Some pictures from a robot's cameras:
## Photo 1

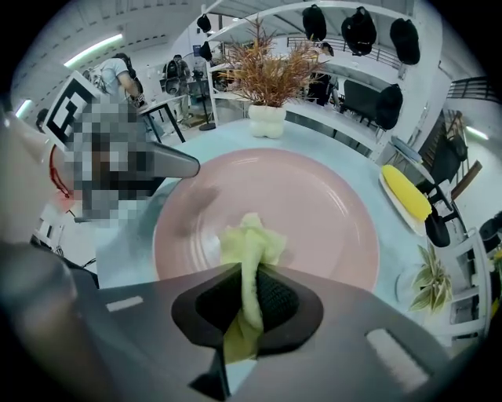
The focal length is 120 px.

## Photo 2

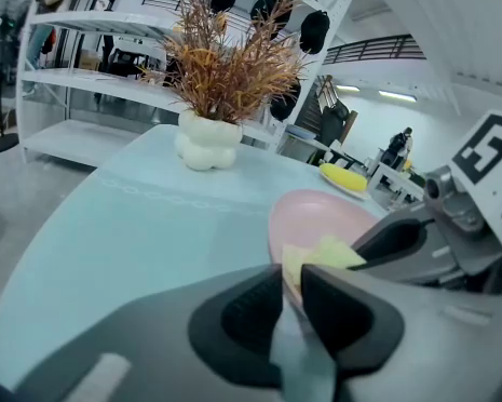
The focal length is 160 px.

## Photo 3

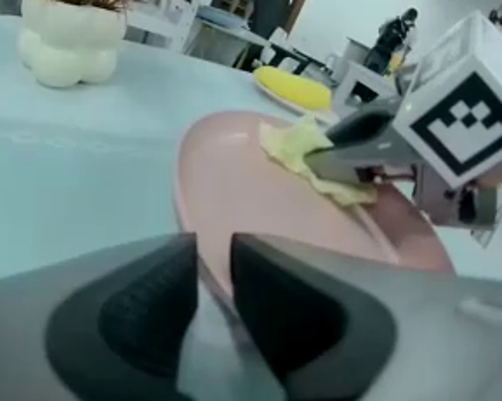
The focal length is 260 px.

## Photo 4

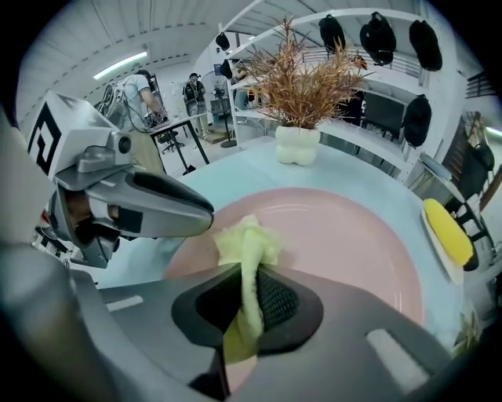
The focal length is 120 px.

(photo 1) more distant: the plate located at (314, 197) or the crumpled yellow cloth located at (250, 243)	The plate.
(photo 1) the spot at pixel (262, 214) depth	5.9 in.
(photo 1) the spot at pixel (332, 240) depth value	4.9 in.
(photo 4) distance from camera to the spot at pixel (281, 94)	5.9 in.
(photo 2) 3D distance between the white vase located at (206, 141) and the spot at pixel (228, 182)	2.8 in.
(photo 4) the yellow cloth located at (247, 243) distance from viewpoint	4.1 in.
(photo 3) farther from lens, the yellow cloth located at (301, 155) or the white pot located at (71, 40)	The yellow cloth.
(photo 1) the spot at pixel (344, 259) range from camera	4.1 in.
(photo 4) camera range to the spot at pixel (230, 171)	10.0 in.
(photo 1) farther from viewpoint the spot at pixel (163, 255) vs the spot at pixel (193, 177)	The spot at pixel (193, 177).
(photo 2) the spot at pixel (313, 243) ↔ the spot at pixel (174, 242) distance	6.0 in.
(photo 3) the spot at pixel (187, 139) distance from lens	7.1 in.
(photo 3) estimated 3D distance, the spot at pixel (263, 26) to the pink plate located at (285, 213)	60.0 in.
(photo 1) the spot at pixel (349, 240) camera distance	4.5 in.
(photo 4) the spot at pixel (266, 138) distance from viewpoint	77.2 in.
